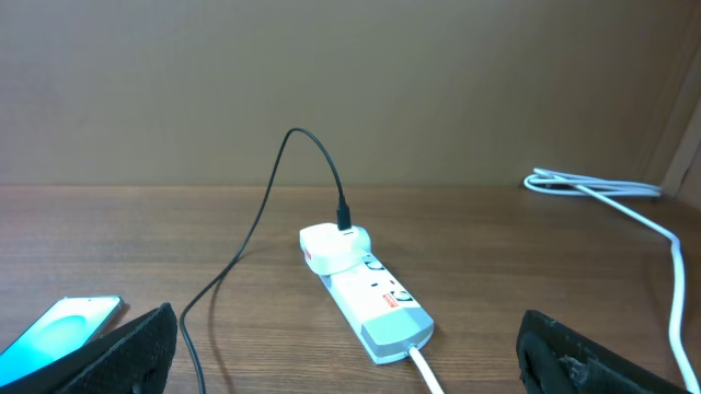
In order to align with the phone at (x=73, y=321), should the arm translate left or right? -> It's left for the phone at (x=73, y=321).
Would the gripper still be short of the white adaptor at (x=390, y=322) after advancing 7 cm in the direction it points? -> Yes.
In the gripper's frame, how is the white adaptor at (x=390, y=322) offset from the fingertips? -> Shift 37 mm right, 161 mm down and 168 mm forward.
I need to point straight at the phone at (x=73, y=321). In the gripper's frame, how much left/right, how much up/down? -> In the gripper's own frame, pointing the fingers straight at the phone at (x=73, y=321) calls for a shift of 266 mm left and 181 mm down.
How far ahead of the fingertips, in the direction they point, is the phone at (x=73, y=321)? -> 186 mm ahead.
